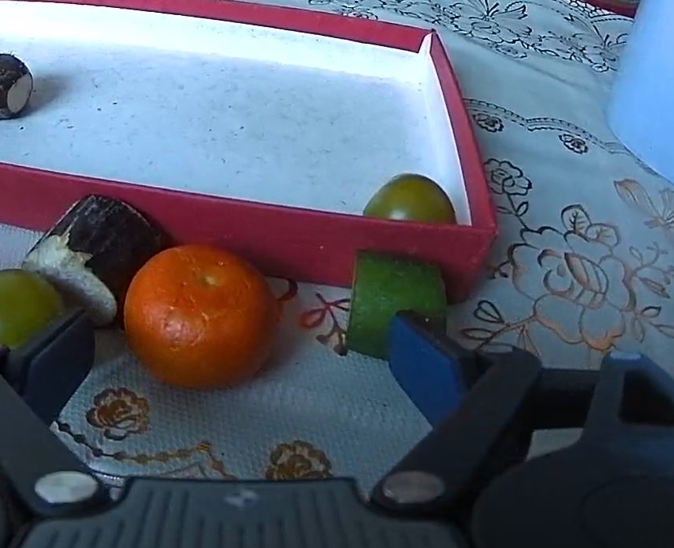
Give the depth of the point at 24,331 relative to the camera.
Roughly 14.1 cm
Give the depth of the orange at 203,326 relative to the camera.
Roughly 15.3 cm
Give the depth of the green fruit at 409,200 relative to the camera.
Roughly 20.2 cm
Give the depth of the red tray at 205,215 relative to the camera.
Roughly 18.5 cm
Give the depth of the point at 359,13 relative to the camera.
Roughly 43.9 cm
